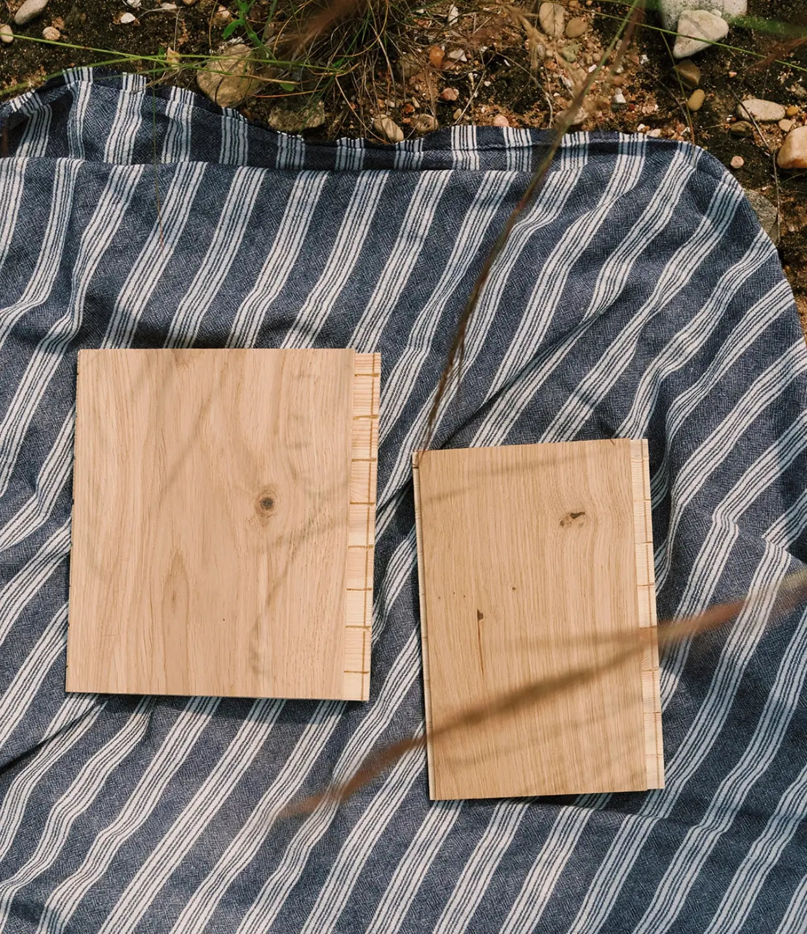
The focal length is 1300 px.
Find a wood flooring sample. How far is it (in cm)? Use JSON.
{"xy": [539, 615], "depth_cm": 105.6}
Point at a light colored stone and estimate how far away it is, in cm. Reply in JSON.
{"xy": [229, 76], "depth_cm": 114.1}
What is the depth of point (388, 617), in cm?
109.3
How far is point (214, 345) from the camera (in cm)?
110.3
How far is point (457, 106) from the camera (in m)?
1.16
